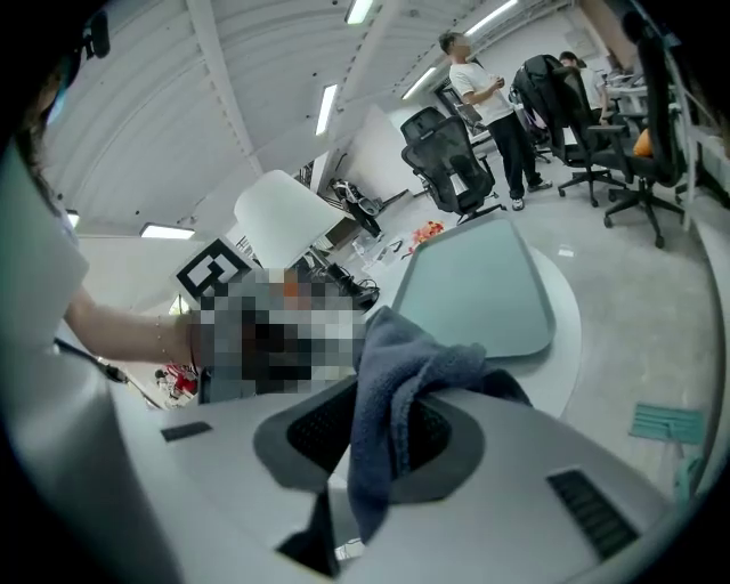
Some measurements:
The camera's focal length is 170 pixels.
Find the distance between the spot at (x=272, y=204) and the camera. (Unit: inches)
Around 10.5 in.
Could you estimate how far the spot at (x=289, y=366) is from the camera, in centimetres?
14.0 cm or so.
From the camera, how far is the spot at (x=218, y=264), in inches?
That's 4.5 in.
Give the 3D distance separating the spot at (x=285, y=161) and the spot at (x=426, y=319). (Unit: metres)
Roughly 4.182 m in a straight line.
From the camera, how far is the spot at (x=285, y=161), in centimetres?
289.0 cm, roughly.
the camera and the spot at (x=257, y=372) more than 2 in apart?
yes
